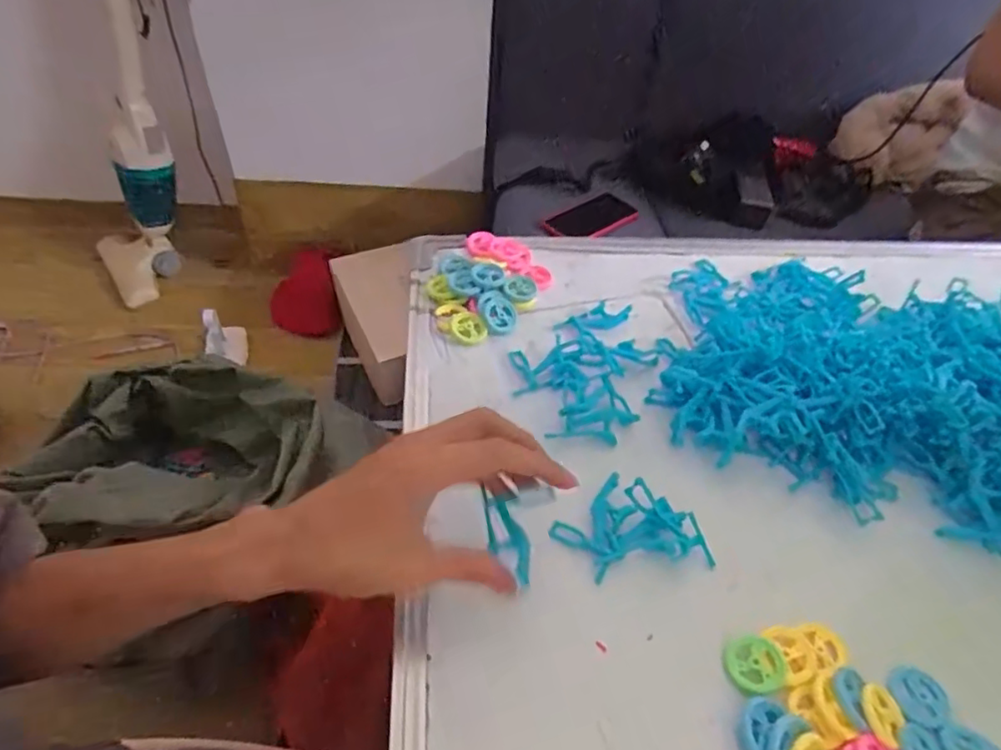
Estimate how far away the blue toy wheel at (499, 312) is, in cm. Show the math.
Edge pixels: (486, 291), (509, 332)
Actual span ~ 3.8 cm
Span in the image = sqrt((509 - 486)**2 + (332 - 291)**2) = 47 px
Focal length ~ 610 px
Distance from the camera = focal length * actual span / span in the image = 610 * 3.8 / 47 = 49.3 cm
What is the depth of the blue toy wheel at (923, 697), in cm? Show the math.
Edge pixels: (901, 666), (939, 726)
Actual span ~ 3.7 cm
Span in the image = sqrt((939 - 901)**2 + (726 - 666)**2) = 71 px
Distance from the camera = focal length * actual span / span in the image = 610 * 3.7 / 71 = 31.8 cm
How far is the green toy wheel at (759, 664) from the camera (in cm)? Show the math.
Edge pixels: (723, 665), (787, 665)
Actual span ~ 3.4 cm
Span in the image = 787 - 723 = 64 px
Distance from the camera = focal length * actual span / span in the image = 610 * 3.4 / 64 = 32.4 cm
